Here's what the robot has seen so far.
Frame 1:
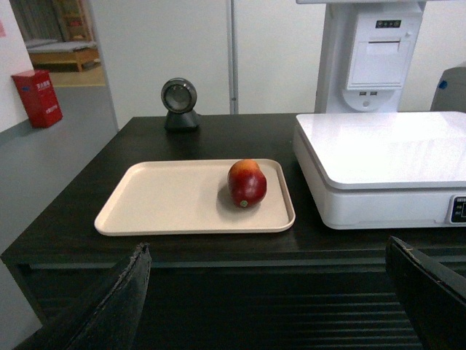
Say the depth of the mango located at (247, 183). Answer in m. 0.455 meters.
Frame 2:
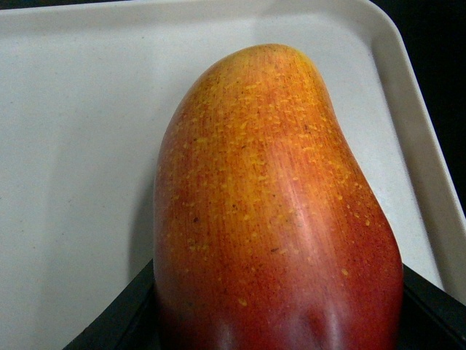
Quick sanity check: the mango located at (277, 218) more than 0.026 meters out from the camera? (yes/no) Yes.
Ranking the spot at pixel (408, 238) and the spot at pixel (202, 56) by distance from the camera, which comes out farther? The spot at pixel (202, 56).
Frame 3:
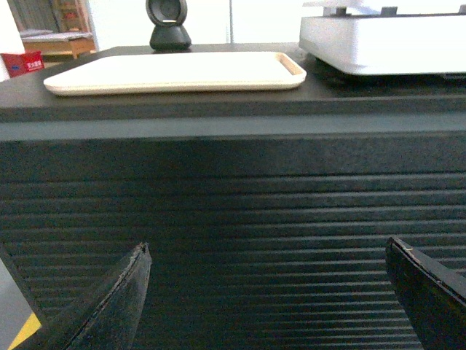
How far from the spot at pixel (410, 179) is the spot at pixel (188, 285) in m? 0.314 meters.
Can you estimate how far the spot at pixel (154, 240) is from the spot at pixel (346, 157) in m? 0.253 meters.
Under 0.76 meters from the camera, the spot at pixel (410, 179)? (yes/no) Yes.
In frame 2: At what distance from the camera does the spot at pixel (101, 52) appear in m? 0.137 meters.
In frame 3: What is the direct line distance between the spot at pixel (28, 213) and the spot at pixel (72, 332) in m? 0.375 meters.
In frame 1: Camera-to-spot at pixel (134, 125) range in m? 0.836 meters.
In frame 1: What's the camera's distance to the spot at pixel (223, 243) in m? 0.416 meters.
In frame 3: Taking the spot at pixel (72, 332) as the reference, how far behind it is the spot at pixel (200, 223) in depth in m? 0.301 meters.
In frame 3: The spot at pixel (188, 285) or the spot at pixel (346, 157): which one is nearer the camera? The spot at pixel (346, 157).
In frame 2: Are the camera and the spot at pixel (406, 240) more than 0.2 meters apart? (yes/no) No.
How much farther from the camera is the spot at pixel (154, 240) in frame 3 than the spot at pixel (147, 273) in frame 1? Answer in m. 0.286 meters.
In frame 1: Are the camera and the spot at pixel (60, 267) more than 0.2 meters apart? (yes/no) Yes.
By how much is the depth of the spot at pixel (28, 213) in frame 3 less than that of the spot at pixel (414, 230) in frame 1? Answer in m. 0.057 meters.
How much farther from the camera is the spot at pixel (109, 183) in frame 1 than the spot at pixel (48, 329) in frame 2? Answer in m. 0.461 meters.
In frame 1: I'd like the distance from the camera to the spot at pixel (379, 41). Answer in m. 0.579 meters.
